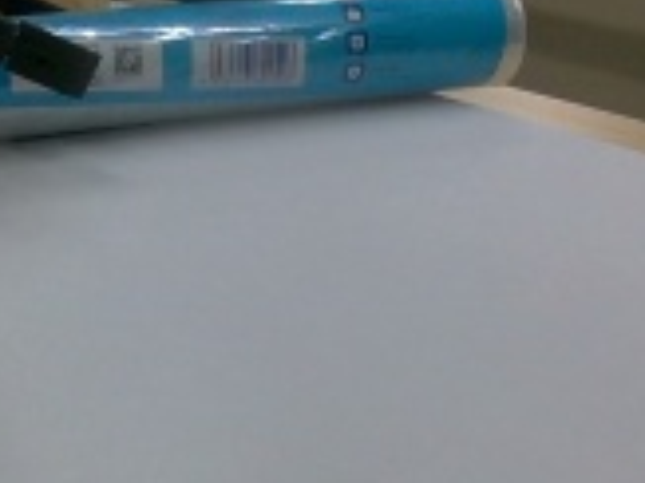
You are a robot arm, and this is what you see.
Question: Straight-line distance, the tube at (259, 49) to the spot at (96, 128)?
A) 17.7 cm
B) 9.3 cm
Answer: B)

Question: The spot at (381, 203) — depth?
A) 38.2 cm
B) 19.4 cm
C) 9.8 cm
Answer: A)

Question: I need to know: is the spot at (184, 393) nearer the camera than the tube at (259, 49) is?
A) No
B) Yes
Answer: B)

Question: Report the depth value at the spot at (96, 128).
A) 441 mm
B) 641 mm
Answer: A)

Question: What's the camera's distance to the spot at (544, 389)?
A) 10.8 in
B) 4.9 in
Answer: A)

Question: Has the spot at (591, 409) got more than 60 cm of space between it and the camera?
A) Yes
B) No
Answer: B)

